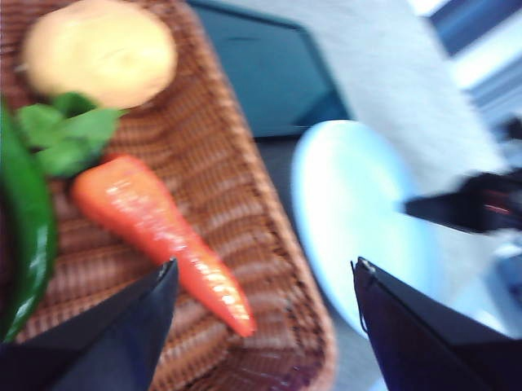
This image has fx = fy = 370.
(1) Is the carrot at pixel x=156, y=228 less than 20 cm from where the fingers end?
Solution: Yes.
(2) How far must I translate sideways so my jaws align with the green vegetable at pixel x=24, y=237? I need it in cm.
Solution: Left: 12.2 cm.
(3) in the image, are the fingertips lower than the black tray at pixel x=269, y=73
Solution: Yes.
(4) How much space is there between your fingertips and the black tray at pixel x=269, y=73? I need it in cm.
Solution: 34.2 cm.
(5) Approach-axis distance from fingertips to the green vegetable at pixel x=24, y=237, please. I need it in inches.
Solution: 2.4 in.
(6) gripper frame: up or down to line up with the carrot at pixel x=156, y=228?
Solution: Down.
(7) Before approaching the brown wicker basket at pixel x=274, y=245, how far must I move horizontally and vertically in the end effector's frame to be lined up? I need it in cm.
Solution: Right: 0.4 cm and down: 4.7 cm.
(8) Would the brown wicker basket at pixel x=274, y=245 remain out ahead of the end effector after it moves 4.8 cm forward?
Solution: Yes.
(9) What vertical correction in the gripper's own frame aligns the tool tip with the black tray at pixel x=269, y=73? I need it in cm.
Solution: Up: 5.4 cm.
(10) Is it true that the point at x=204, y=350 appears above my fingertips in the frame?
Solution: No.
